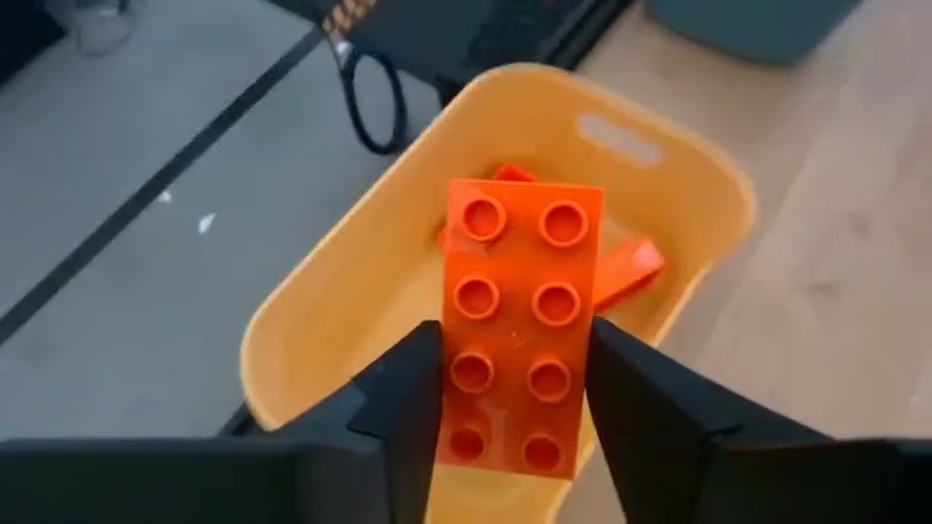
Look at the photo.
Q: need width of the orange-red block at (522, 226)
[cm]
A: 2.9 centimetres
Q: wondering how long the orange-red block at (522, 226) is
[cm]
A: 5.8 centimetres
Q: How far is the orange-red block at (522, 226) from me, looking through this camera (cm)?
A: 9.2 centimetres
